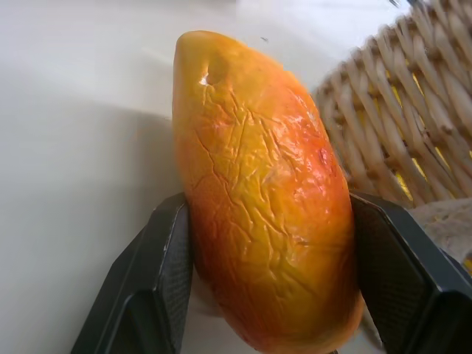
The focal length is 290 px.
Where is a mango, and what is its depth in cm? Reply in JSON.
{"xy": [262, 199], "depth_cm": 6.8}
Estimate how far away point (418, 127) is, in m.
0.12
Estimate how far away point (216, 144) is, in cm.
7.4
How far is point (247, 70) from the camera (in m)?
0.08
